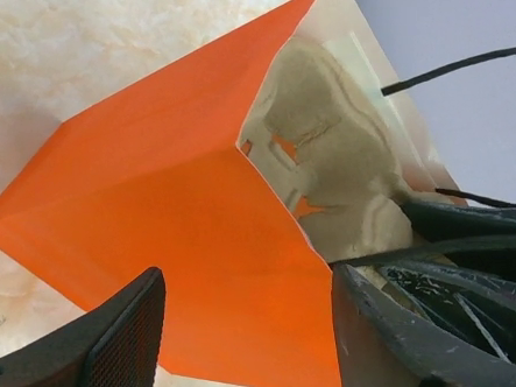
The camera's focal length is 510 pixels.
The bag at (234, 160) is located five centimetres from the end effector's fingertips.
